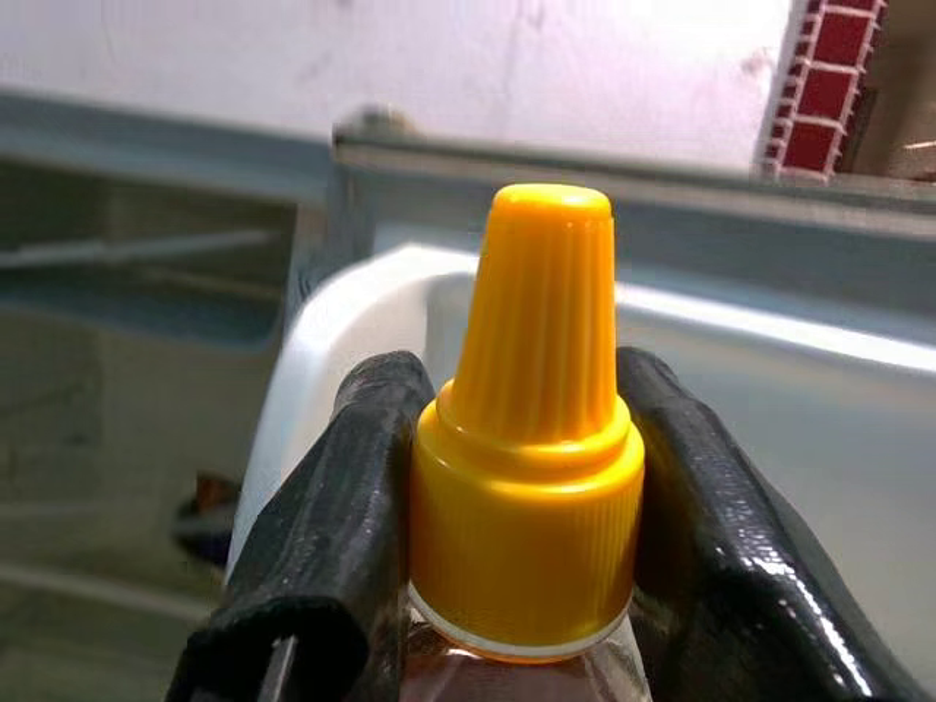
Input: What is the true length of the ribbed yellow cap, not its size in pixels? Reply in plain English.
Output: 5.5cm.
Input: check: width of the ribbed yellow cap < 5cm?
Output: Yes
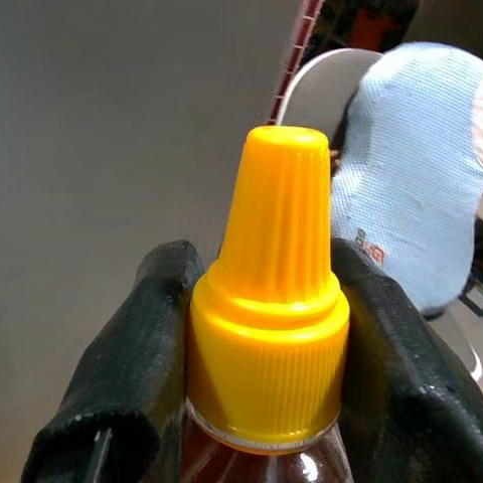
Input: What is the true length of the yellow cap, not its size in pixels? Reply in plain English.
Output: 5.3cm.
